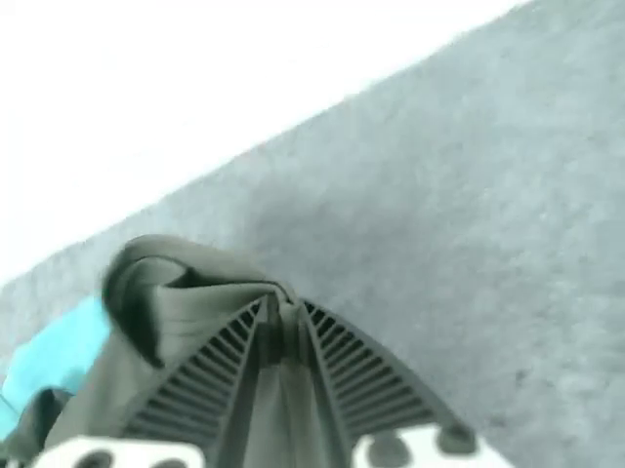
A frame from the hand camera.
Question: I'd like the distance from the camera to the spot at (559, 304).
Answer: 27.6 cm

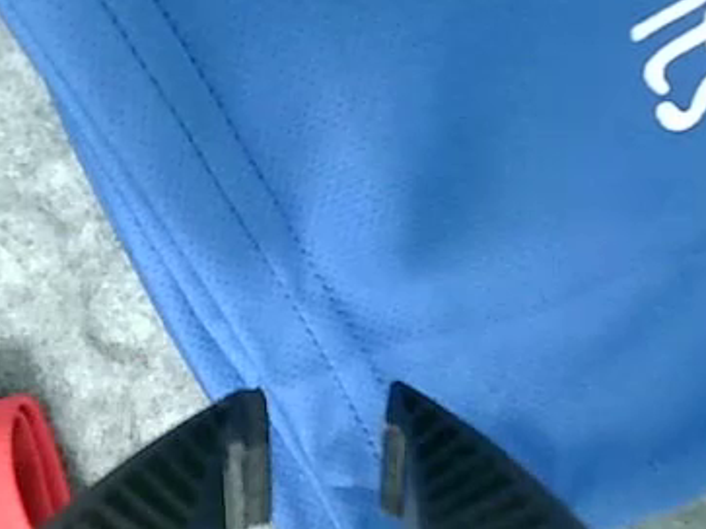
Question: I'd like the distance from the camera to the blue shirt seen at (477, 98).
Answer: 13.7 cm

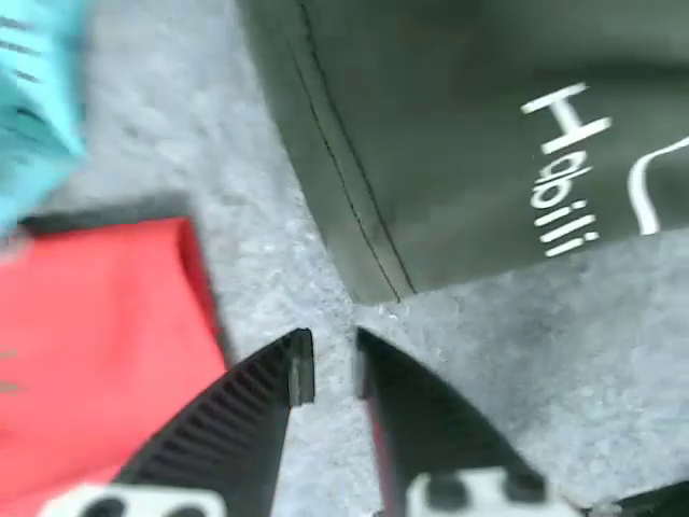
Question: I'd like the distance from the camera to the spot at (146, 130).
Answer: 15.7 cm

